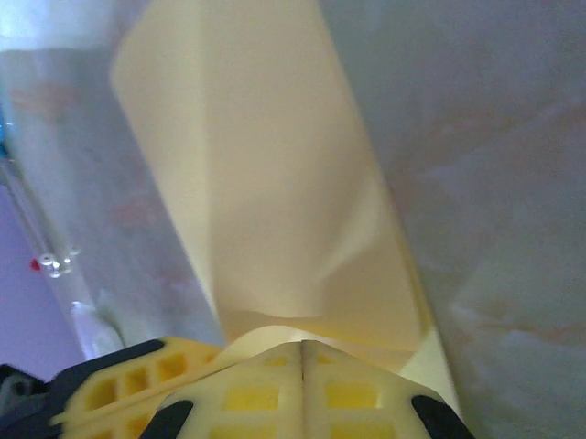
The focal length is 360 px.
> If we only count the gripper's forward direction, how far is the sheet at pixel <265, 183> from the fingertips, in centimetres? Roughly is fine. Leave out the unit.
2
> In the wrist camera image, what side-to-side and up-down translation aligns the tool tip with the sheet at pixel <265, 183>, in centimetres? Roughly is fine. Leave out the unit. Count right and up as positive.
-1, 4
